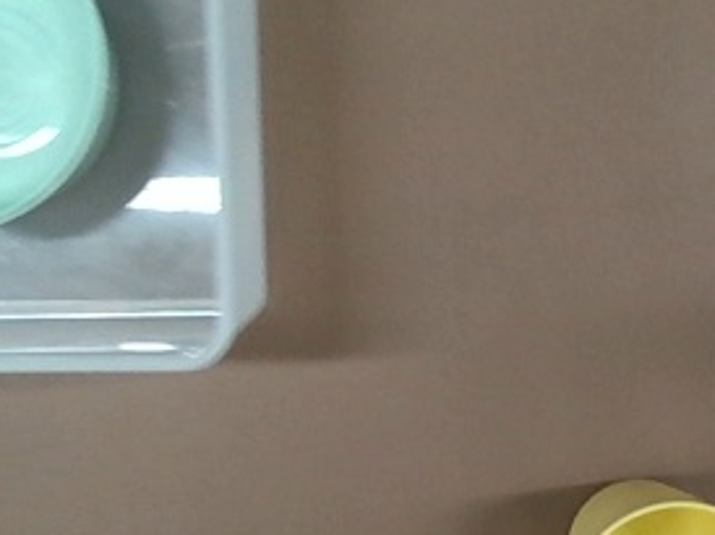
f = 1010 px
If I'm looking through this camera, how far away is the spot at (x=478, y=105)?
The camera is 40.4cm from the spot at (x=478, y=105).
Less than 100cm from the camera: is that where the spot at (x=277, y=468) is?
yes
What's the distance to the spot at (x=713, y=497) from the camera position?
Approximately 39.5cm.
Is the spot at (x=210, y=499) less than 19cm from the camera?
no
